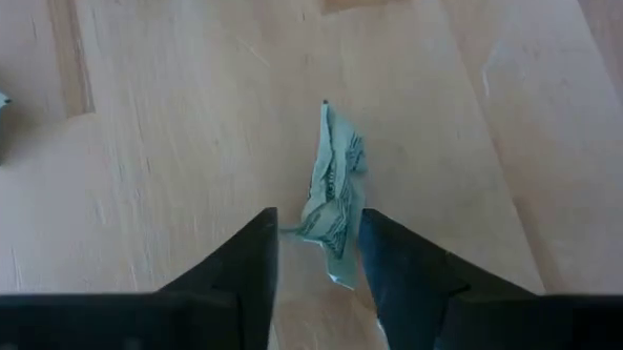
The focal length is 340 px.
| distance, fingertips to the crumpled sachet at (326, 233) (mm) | 7 |
